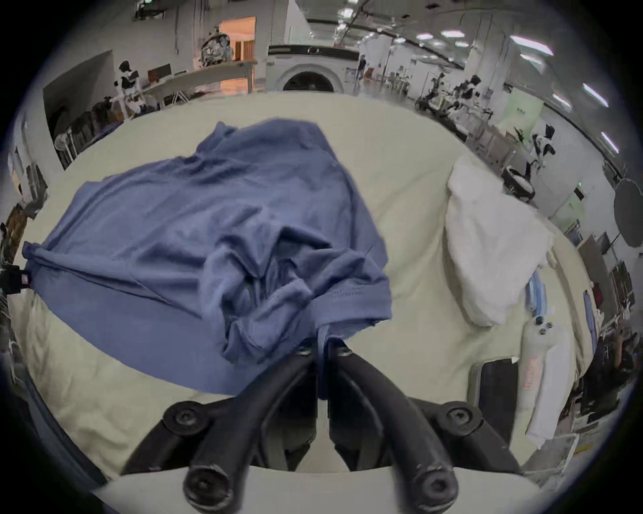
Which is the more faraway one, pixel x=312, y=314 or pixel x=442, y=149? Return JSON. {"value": "pixel x=442, y=149"}
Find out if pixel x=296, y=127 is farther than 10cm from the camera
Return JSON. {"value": true}
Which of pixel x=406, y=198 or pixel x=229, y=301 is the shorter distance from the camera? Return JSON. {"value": "pixel x=229, y=301"}
